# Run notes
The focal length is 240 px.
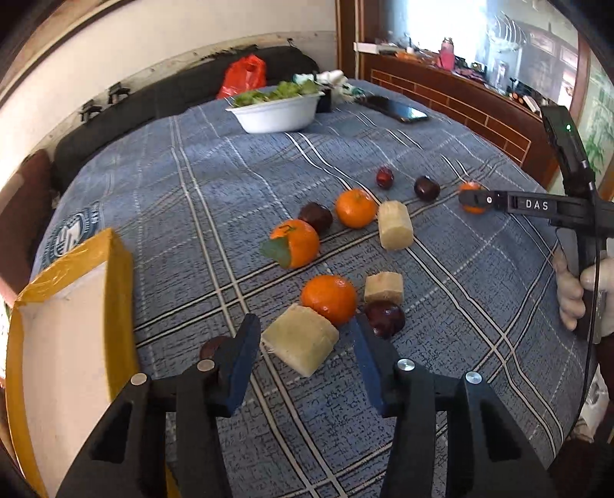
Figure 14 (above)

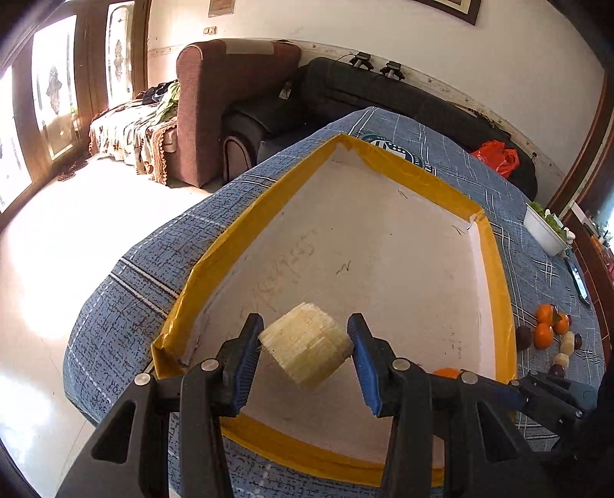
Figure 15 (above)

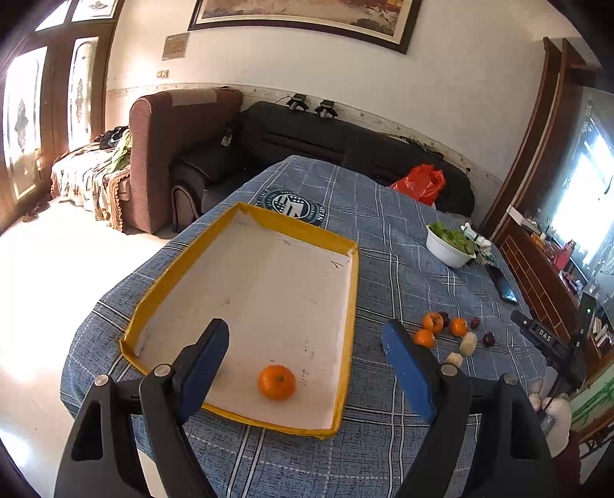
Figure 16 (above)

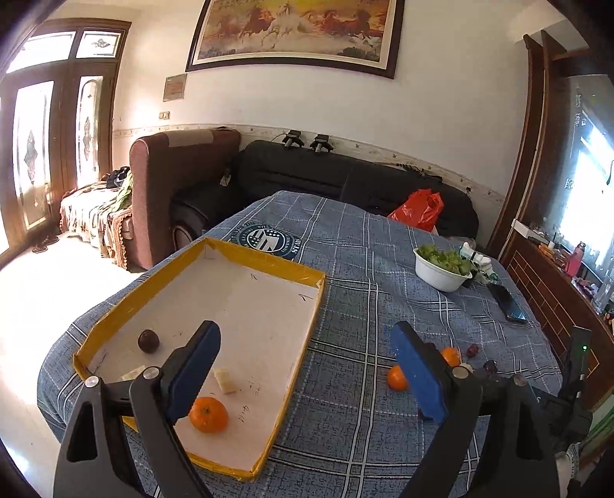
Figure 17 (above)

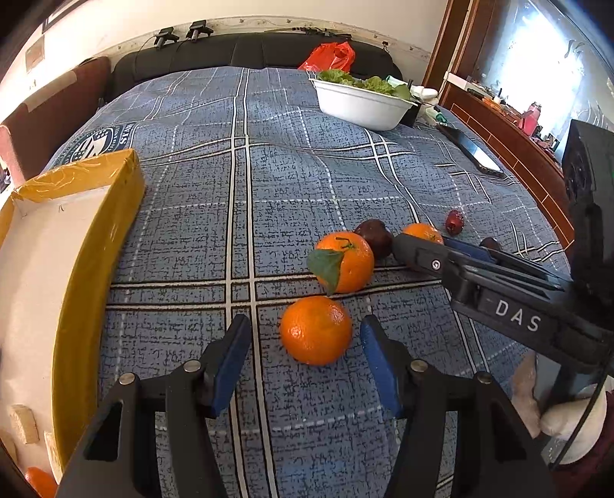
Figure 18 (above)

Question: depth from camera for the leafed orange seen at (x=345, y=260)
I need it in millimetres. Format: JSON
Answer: {"answer_mm": 122}

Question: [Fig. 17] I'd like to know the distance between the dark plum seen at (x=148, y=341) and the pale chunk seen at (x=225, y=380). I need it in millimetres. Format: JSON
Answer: {"answer_mm": 104}

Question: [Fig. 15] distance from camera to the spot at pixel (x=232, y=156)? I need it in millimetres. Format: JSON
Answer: {"answer_mm": 1236}

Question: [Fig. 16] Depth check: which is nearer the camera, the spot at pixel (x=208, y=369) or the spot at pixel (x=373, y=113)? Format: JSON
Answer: {"answer": "spot at pixel (x=208, y=369)"}

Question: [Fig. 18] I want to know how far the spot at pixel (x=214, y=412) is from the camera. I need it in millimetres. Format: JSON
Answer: {"answer_mm": 60}

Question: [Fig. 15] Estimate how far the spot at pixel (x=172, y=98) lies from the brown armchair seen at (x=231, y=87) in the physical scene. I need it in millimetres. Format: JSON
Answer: {"answer_mm": 654}

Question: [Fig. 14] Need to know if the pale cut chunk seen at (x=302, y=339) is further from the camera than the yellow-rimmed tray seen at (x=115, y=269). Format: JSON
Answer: {"answer": false}

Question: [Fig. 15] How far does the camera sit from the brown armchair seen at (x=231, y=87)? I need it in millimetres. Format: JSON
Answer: {"answer_mm": 970}

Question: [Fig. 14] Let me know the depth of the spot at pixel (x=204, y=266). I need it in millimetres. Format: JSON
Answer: {"answer_mm": 189}

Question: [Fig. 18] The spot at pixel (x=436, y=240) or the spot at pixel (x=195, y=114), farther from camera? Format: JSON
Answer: {"answer": "spot at pixel (x=195, y=114)"}

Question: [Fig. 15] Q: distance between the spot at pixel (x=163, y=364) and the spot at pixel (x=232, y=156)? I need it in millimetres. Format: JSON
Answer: {"answer_mm": 1365}

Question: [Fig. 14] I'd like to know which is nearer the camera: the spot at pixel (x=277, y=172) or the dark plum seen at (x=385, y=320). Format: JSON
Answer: {"answer": "dark plum seen at (x=385, y=320)"}

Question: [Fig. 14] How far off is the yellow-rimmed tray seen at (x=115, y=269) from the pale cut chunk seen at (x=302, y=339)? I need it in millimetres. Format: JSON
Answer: {"answer_mm": 170}

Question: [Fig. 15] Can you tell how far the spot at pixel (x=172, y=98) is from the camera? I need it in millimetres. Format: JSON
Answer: {"answer_mm": 1204}

